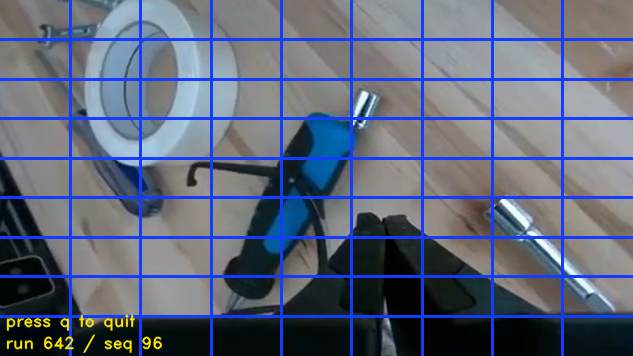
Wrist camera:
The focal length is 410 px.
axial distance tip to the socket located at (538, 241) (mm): 73
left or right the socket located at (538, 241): right
